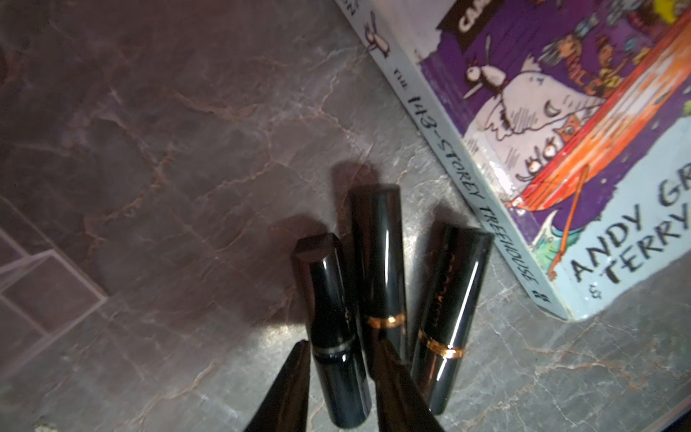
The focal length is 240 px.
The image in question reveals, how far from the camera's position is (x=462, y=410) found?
138 mm

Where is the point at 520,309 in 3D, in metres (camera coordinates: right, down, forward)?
(0.096, 0.048, 0.131)

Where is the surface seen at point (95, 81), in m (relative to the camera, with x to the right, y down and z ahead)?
(-0.080, -0.040, 0.078)

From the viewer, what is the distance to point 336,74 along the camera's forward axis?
9.1 cm

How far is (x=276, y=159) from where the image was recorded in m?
0.093

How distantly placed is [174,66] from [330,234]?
0.077m

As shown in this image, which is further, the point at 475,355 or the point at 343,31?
the point at 475,355

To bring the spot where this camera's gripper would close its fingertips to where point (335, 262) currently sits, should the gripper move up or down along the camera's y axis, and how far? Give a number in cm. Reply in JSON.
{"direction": "up", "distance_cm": 3.4}

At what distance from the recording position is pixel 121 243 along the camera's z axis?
0.292 ft

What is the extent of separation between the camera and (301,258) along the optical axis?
0.086 m

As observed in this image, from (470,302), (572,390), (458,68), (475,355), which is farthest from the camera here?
(572,390)

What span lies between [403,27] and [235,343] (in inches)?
5.03

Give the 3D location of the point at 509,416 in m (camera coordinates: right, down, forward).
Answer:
(0.100, 0.114, 0.146)

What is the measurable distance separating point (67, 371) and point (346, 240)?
0.391ft

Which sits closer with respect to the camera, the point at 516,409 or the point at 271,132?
the point at 271,132

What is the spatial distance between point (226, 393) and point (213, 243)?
6.6 cm

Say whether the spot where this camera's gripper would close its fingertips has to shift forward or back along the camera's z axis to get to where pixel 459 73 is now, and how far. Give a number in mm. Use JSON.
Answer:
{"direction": "back", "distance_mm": 17}

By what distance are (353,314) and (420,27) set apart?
9.6 centimetres

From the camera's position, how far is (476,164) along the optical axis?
3.43 inches

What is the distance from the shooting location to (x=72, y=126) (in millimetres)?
80

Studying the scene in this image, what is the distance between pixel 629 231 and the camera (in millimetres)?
99

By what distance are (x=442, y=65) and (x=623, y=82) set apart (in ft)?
0.213

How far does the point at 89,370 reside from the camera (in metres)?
0.096

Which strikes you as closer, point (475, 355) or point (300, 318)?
point (300, 318)

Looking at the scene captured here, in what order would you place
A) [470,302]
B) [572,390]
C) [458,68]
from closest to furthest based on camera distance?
[458,68]
[470,302]
[572,390]

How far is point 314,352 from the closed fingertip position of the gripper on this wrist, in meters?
0.011

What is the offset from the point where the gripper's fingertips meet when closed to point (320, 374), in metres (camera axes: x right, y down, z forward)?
(-0.009, 0.010, 0.002)
